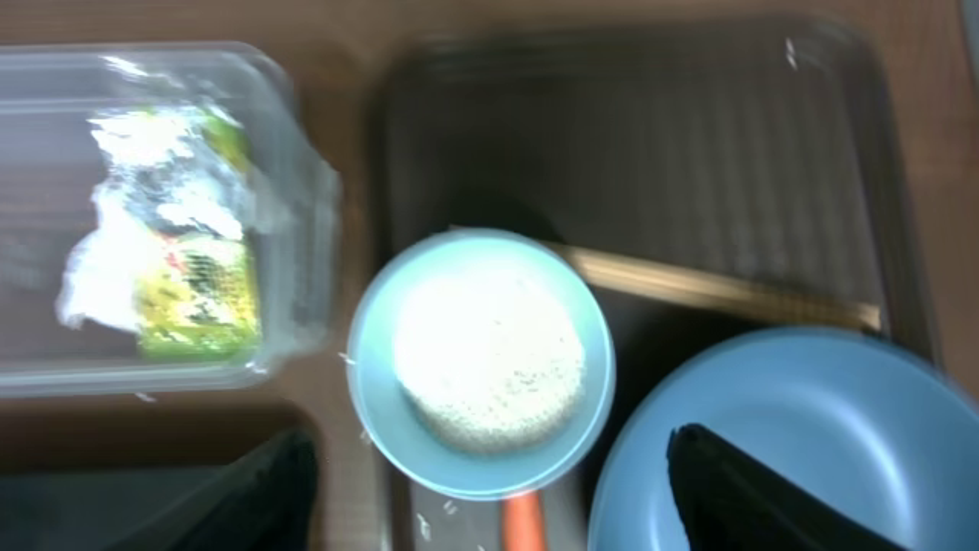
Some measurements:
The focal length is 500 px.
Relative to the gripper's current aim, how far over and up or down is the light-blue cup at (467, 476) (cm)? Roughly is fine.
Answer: left: 1cm / down: 12cm
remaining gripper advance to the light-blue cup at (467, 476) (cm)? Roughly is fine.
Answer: 10cm
